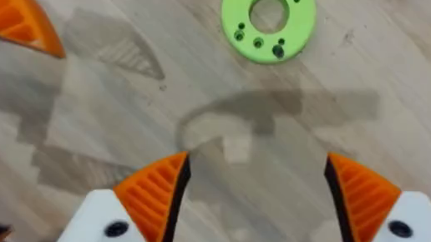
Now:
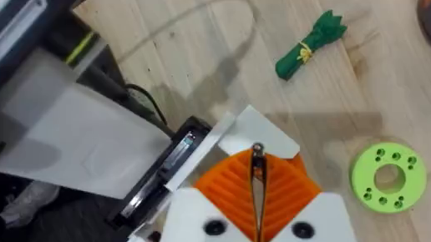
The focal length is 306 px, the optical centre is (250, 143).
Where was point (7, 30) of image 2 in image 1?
out of view
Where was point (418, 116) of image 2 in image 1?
out of view
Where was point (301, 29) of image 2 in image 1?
out of view
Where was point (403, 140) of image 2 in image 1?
out of view
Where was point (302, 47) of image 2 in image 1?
out of view
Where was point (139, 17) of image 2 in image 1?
out of view
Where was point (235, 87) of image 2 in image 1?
out of view
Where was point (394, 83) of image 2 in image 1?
out of view
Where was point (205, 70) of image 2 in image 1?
out of view
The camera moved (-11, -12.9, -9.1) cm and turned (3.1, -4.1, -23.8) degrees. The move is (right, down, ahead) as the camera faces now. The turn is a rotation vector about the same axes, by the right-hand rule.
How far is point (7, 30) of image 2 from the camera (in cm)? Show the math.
In image 1: out of view, so can't triangulate
Estimated depth ~ 11.3 cm
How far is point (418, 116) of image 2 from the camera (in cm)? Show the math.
In image 1: out of view, so can't triangulate
Estimated depth ~ 38.5 cm
